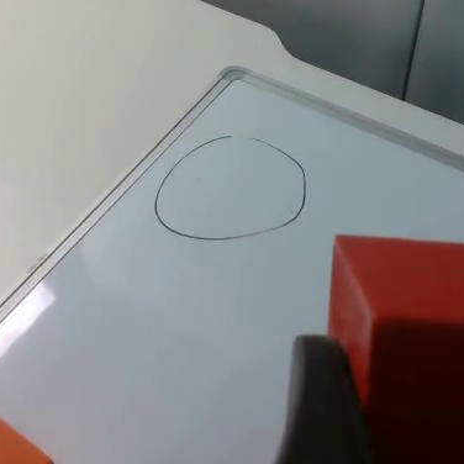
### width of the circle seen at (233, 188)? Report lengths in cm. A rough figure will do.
13 cm

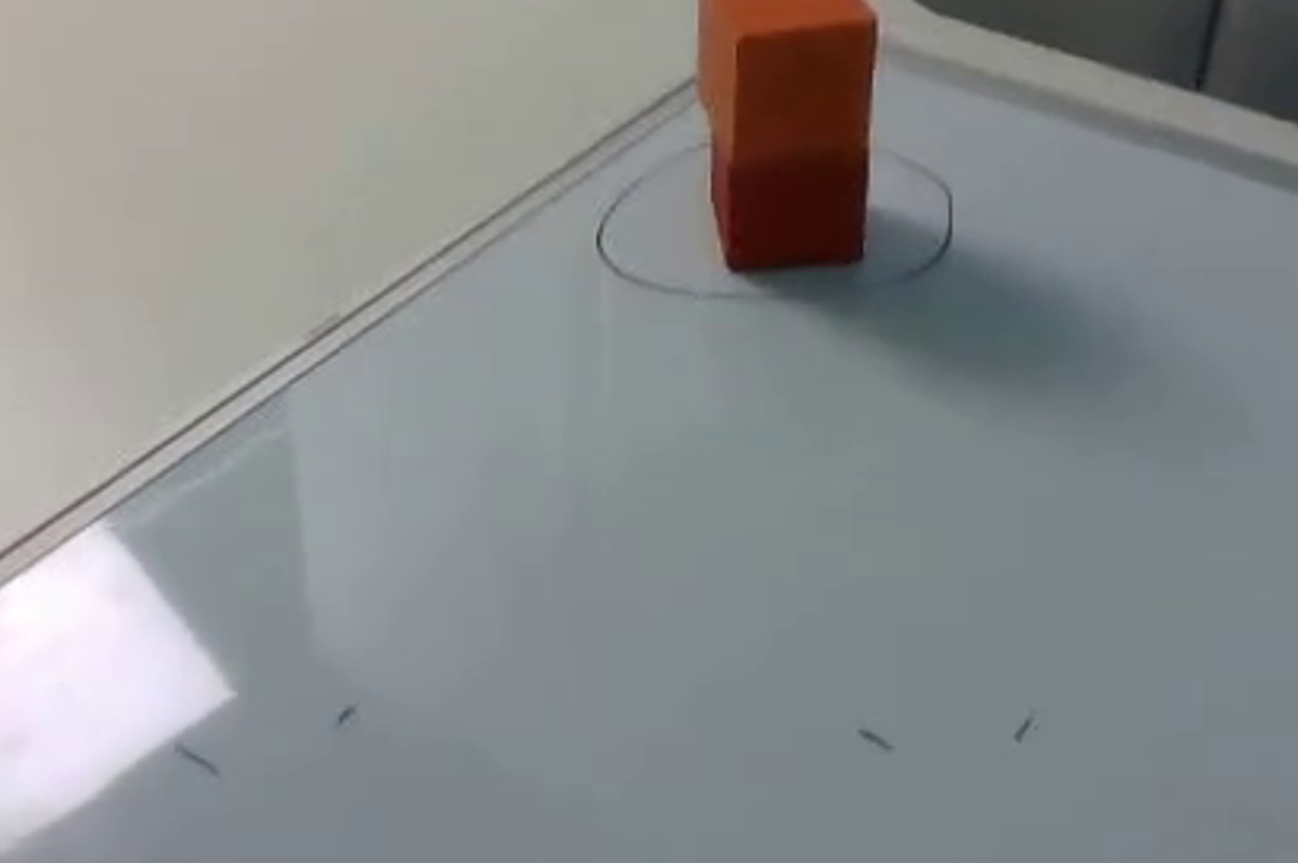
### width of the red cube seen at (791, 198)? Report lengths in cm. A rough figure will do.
5 cm

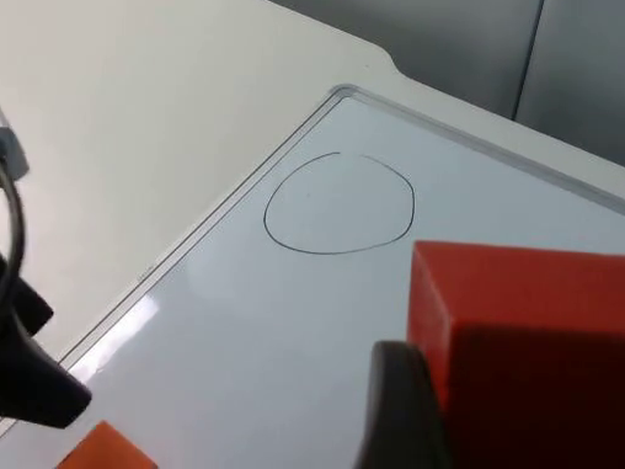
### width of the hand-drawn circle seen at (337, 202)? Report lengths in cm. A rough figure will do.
13 cm

